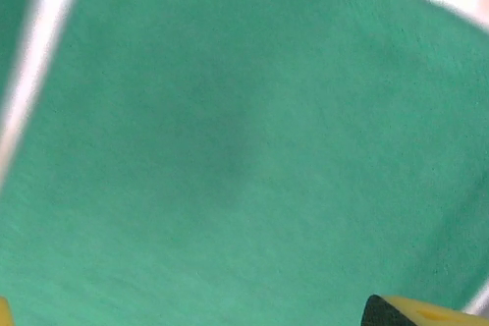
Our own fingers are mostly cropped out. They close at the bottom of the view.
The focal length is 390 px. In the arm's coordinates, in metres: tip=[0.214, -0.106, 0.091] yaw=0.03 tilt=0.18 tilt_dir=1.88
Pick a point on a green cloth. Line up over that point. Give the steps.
Green cloth: at (261, 149)
Where the gripper would land: (198, 196)
Offset right in the picture ≈ 0.028 m
Offset up in the picture ≈ 0.021 m
Picture right, in the arm's axes = (cos(yaw), sin(yaw)) = (cos(0.03), sin(0.03)) = (1.000, 0.030)
Picture up, in the arm's axes = (-sin(yaw), cos(yaw)) = (-0.030, 1.000)
Move = offset right × picture right + offset up × picture up = 0.028 × (1.000, 0.030) + 0.021 × (-0.030, 1.000) = (0.027, 0.022) m
Goal = tip + move = (0.214, -0.106) + (0.027, 0.022) = (0.241, -0.084) m
Distance to move = √(0.027² + 0.022²) = 0.035 m
Lined up already (within 0.02 m)? 0.035 ≥ 0.02, so no
